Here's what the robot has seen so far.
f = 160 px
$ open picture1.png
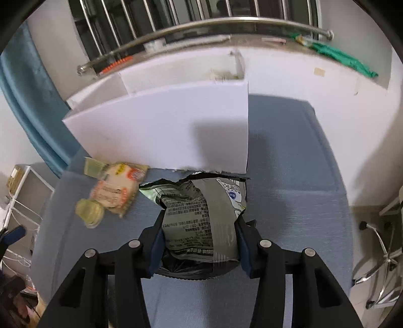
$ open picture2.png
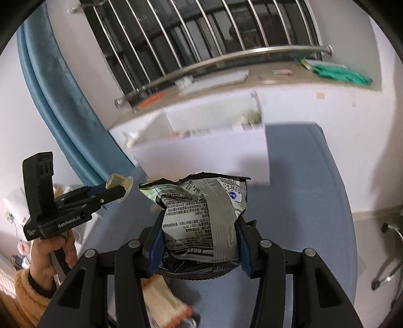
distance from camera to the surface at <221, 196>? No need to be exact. 103 millimetres
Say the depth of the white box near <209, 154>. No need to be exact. 257 millimetres
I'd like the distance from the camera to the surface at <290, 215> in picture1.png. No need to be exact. 145 millimetres
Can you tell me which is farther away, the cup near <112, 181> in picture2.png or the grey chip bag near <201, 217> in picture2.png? The cup
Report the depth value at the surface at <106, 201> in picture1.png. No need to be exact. 185 millimetres
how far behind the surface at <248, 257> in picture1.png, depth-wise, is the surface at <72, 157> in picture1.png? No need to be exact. 445 millimetres
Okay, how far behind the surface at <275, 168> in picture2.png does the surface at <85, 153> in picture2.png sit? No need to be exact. 283 millimetres
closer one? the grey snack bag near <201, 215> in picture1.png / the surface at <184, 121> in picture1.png The grey snack bag near <201, 215> in picture1.png
